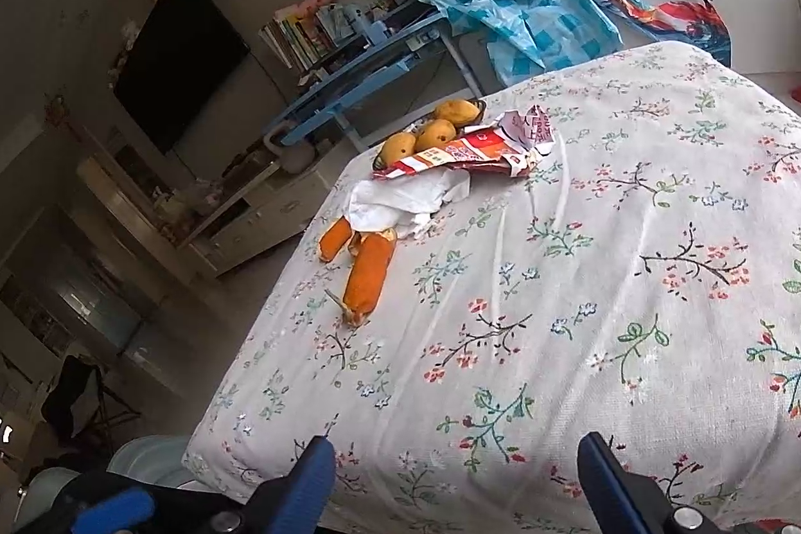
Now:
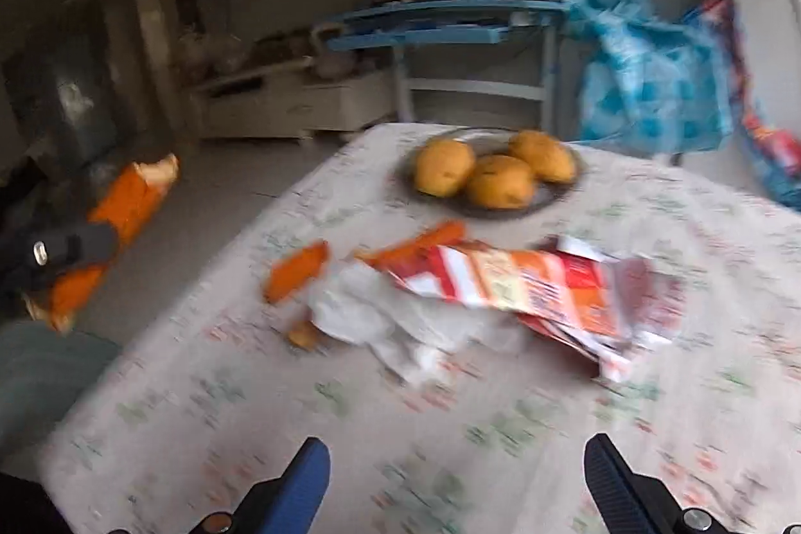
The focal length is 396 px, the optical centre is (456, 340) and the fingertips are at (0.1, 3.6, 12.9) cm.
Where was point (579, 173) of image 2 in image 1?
[484, 108]
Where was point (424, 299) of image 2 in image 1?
[397, 180]
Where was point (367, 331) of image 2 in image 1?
[384, 221]
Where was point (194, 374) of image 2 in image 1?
[292, 315]
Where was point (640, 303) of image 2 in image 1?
[525, 132]
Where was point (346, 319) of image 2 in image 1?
[370, 219]
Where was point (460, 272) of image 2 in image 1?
[413, 162]
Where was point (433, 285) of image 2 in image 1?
[399, 172]
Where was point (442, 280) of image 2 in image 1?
[403, 168]
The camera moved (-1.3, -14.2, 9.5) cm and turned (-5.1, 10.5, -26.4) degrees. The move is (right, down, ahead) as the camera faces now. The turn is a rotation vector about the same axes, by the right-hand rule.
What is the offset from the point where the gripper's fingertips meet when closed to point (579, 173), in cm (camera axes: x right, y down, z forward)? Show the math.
Match in image 1: (484, 108)
Lens distortion: too large to triangulate
Estimated depth ≈ 28.7 cm
Right of the camera ≈ 9.9 cm
Down from the camera ≈ -13.5 cm
From the fingertips = (right, down, depth) - fingertips = (9.9, -13.5, 28.7) - (0.1, 3.6, 12.9) = (9.8, -17.1, 15.8) cm
If I closed now, would that point be between the fingertips? no
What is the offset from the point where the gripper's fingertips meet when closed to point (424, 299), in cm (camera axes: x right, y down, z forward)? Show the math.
Match in image 1: (397, 180)
Lens distortion: too large to triangulate
Estimated depth ≈ 18.0 cm
Right of the camera = (x - centre x) · depth / focal length = (424 - 456) · 18.0 / 396 = -1.5 cm
Down from the camera = (y - centre y) · depth / focal length = (299 - 340) · 18.0 / 396 = -1.9 cm
From the fingertips = (right, down, depth) - fingertips = (-1.5, -1.9, 18.0) - (0.1, 3.6, 12.9) = (-1.6, -5.5, 5.1) cm
If I closed now, would that point be between the fingertips? no
